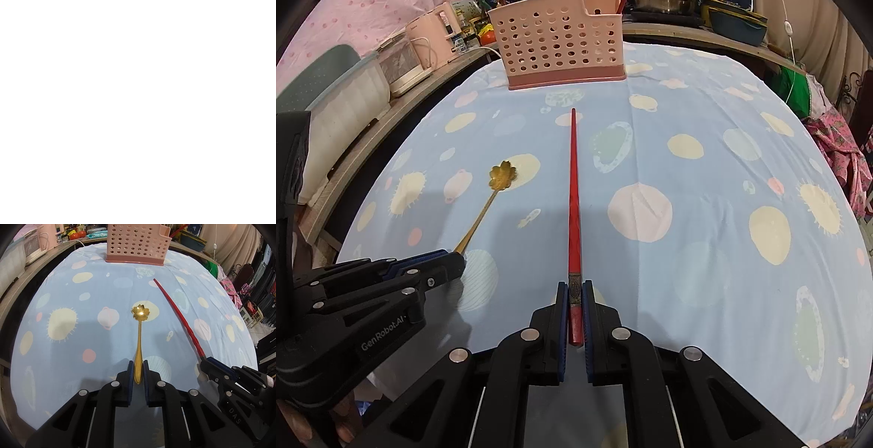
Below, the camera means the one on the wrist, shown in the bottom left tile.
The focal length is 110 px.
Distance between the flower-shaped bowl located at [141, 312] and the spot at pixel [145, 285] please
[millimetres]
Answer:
From the flower-shaped bowl located at [141, 312] to the spot at pixel [145, 285] it is 84 mm.
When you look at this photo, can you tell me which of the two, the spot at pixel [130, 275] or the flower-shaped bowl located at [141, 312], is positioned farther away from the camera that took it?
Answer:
Between the spot at pixel [130, 275] and the flower-shaped bowl located at [141, 312], the greater distance from the camera belongs to the spot at pixel [130, 275].
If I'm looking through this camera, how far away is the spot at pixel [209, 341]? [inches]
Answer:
The spot at pixel [209, 341] lies at roughly 6.6 in from the camera.
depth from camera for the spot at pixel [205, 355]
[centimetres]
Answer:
The spot at pixel [205, 355] lies at roughly 15.3 cm from the camera.
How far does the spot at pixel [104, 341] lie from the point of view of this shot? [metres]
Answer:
Looking through the camera, the spot at pixel [104, 341] is about 0.142 m away.
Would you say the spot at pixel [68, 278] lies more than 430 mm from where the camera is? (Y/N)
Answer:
N
